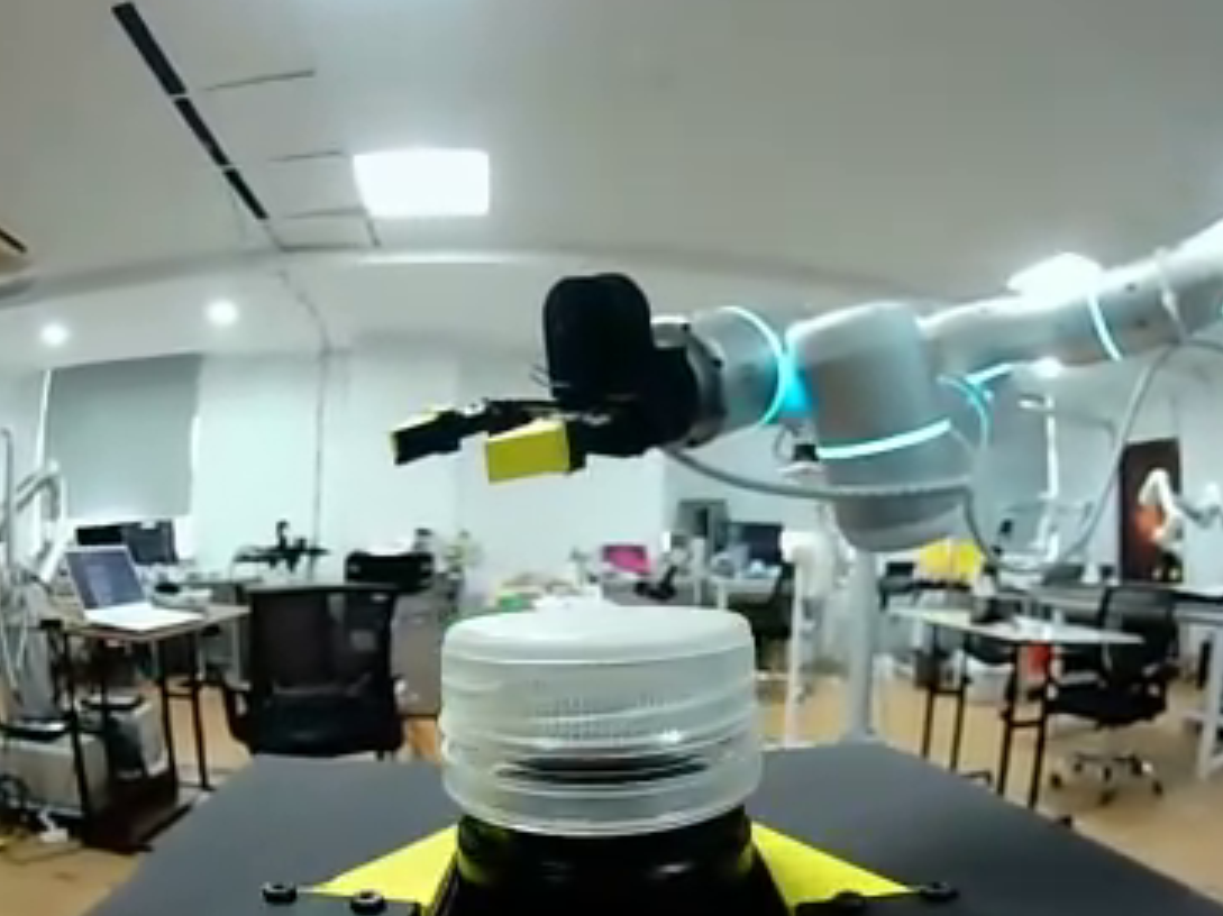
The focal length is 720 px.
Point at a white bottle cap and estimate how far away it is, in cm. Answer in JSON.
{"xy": [594, 718], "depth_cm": 8.6}
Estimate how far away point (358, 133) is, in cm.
191.0
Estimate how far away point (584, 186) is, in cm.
236.5
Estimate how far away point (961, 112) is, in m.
1.71
